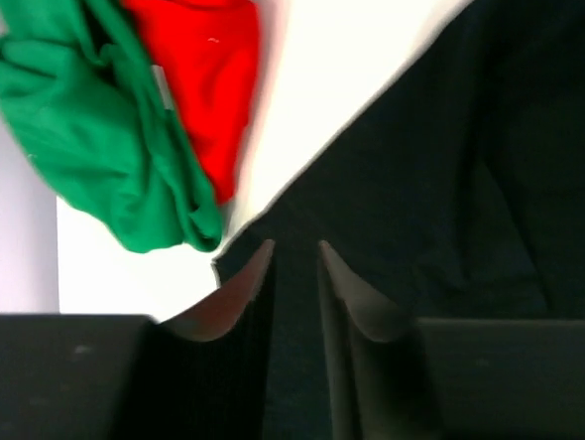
> Which side of the image centre is crowded by the green cloth at 70,74, left or right?
1. right
2. left
2
> Suppose the green cloth at 70,74 gets bumped leftward in the photo. Does that move it toward the centre?
1. yes
2. no
2
